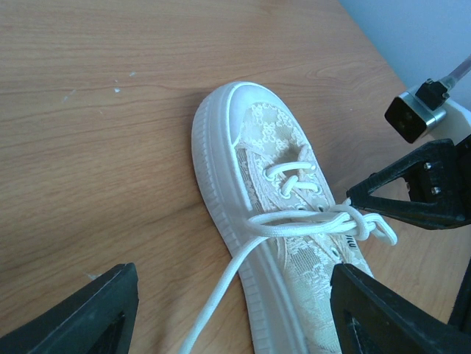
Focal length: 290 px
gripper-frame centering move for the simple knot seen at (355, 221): Right: 7 cm, down: 2 cm.
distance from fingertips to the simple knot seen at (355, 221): 10 cm.
